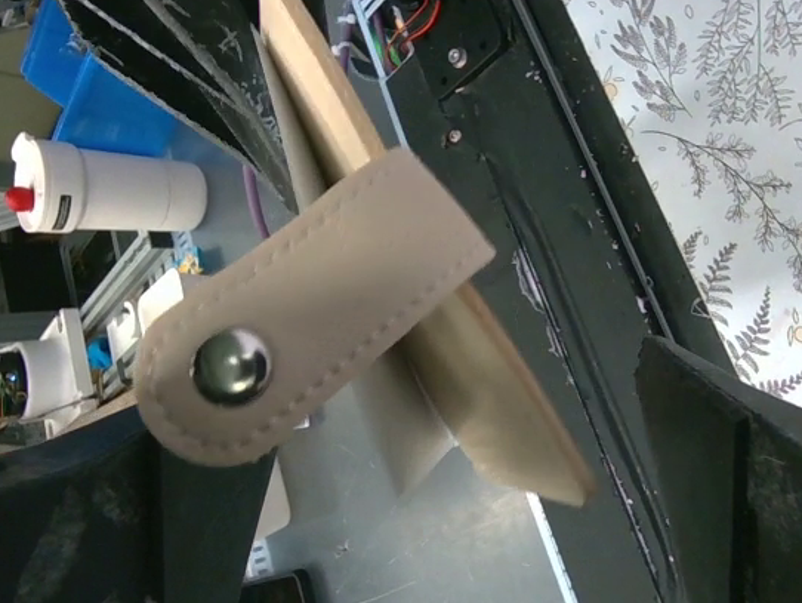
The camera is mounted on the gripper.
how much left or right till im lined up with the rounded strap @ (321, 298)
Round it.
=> 2 centimetres left.
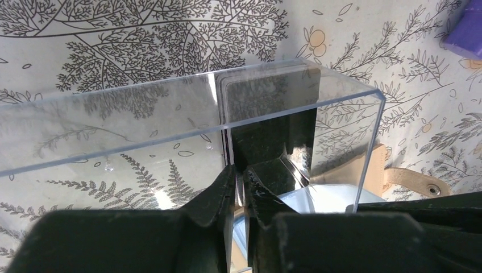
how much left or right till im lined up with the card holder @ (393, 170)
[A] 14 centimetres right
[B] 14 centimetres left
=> A
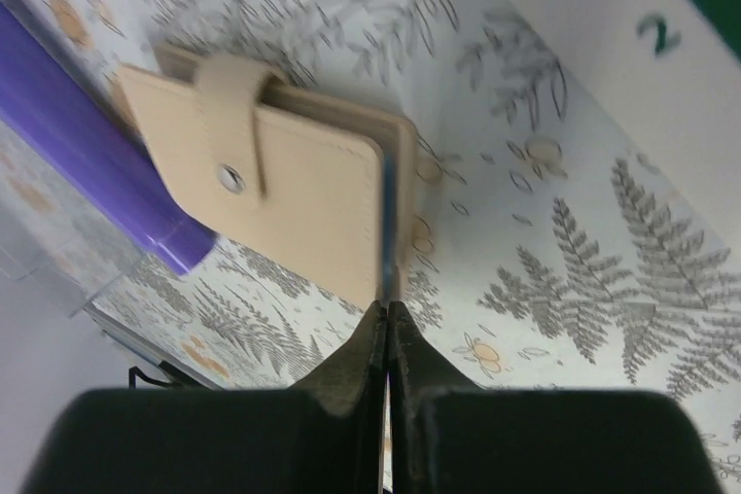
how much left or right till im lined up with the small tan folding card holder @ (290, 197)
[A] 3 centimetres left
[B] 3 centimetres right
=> A
